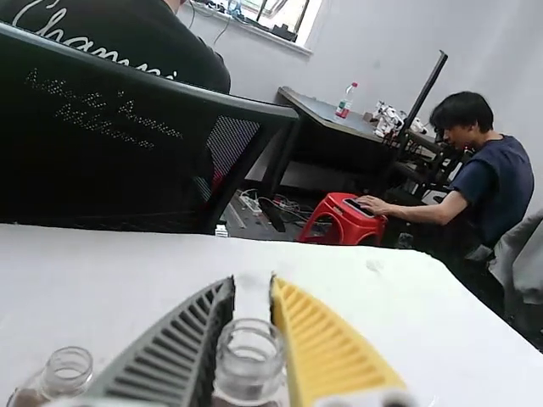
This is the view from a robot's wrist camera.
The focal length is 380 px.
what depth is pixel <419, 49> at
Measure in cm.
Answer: 235
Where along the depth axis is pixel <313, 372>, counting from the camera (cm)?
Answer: 9
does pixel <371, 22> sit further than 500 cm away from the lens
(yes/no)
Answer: No.
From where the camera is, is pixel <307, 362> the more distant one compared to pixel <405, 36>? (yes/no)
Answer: No.
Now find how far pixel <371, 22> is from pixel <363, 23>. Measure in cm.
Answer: 5
